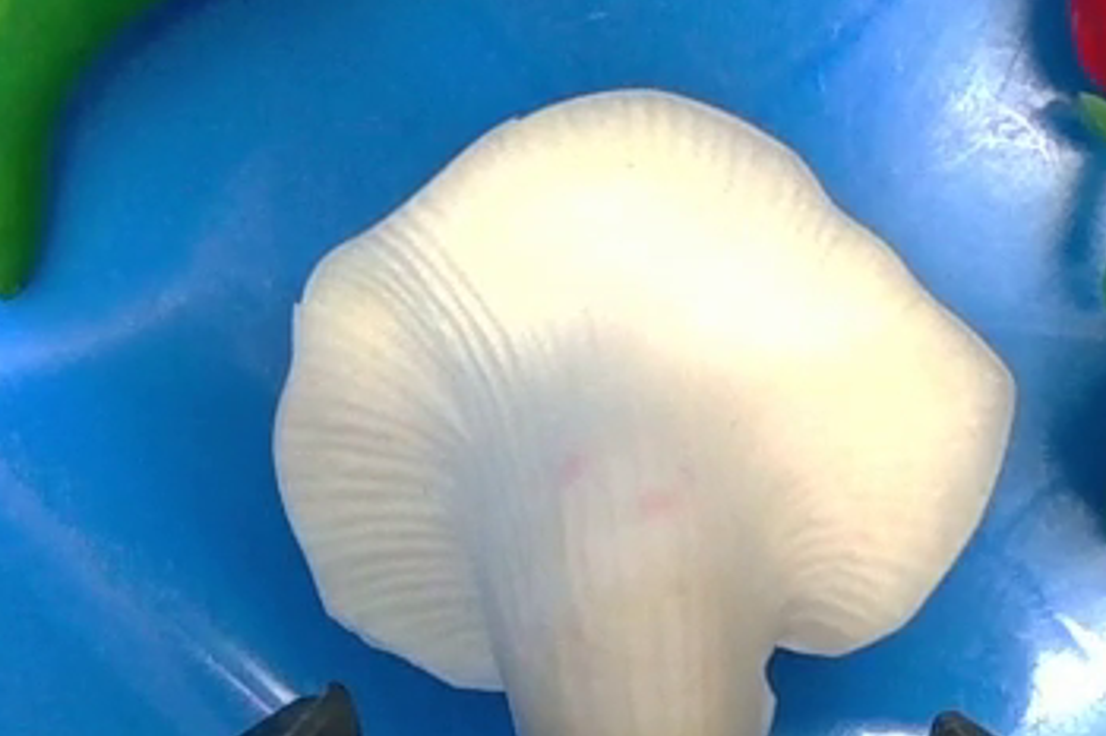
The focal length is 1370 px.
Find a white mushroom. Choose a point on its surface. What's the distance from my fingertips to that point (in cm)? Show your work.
Where the fingertips would meet: at (630, 732), depth ≈ 14.9 cm
White mushroom: at (639, 428), depth ≈ 13.7 cm
Ahead = object depth - fingertip depth = 13.7 - 14.9 = -1.2 cm
Right of the fingertips ≈ 0.1 cm
Down from the fingertips ≈ -3.2 cm
Total distance = √(ahead² + right² + down²) = √((-1.2)² + 0.1² + (-3.2)²) = 3.4 cm
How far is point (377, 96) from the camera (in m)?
0.157
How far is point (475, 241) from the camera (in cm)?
14.0
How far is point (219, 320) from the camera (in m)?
0.168
